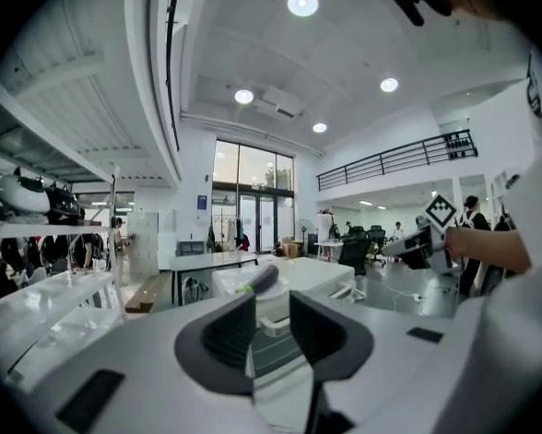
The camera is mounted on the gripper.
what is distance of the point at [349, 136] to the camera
About 499.5 cm.
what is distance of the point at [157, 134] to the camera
About 150.9 cm.
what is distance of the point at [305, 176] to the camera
About 626.5 cm.
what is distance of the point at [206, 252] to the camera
About 401.7 cm.
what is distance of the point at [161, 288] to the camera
About 213.4 cm.
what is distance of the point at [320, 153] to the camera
About 618.7 cm.
